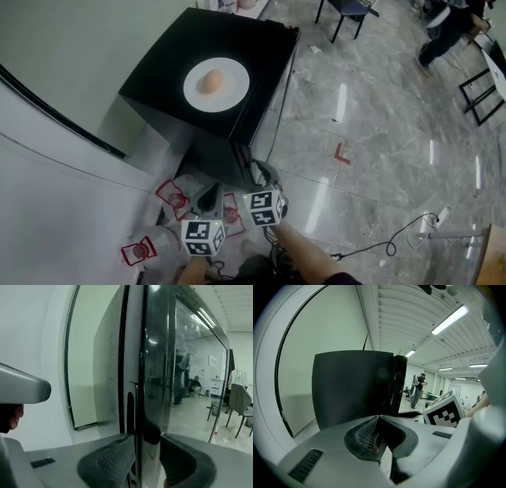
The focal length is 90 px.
Question: Camera-to-point at [229, 386] range? (Unit: millimetres) Roughly is fine. Number only.
Answer: 1755

Question: How far is the point at [74, 379] from where the picture was taken? (Unit: millimetres) Roughly is fine. Number only.
Answer: 688

Question: From where this photo was taken, how far away is the point at [64, 365]? (Unit: millimetres) Roughly is fine. Number only.
Answer: 623

Question: what is distance of the point at [89, 305] to the camera
(Unit: millimetres) Roughly is fine. Number only.
Answer: 594

